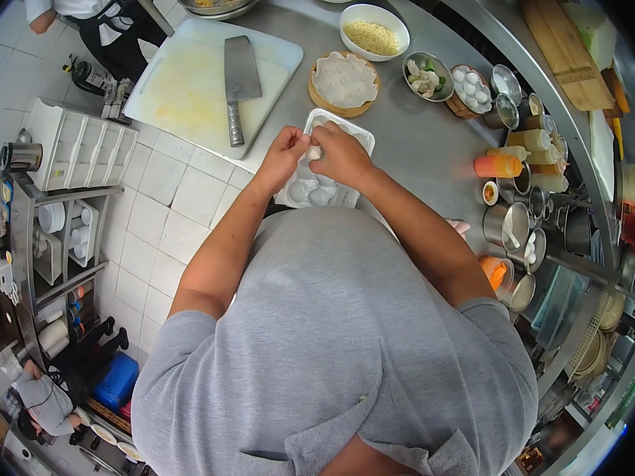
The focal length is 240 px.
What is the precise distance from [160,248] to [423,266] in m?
1.615

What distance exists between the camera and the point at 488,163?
61.7cm

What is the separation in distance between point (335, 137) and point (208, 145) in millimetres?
291

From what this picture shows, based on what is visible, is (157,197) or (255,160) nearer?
(255,160)

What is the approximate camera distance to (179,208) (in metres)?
1.375

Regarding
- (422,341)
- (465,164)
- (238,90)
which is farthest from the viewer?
(465,164)

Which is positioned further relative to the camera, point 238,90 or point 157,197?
point 157,197

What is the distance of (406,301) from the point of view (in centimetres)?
24.6

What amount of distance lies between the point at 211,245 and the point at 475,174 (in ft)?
2.508

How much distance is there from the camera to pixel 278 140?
455 millimetres

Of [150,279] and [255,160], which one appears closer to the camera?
[255,160]

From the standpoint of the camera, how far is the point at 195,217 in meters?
1.388

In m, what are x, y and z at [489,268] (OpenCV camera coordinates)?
(0.544, 0.097, 0.625)

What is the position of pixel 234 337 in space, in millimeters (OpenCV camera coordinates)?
(-78, 95, 208)

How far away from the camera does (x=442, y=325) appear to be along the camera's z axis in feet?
0.689

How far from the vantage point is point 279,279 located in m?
0.282

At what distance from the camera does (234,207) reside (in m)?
0.415

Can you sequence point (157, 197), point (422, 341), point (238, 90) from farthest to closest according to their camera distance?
point (157, 197) > point (238, 90) > point (422, 341)

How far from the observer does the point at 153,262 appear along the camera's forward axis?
1422 mm

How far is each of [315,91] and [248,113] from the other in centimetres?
16.0

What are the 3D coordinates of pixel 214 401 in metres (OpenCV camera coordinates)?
(-0.081, 0.132, 0.151)

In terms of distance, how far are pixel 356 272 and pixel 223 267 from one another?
0.228 meters

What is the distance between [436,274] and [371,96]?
17.16 inches
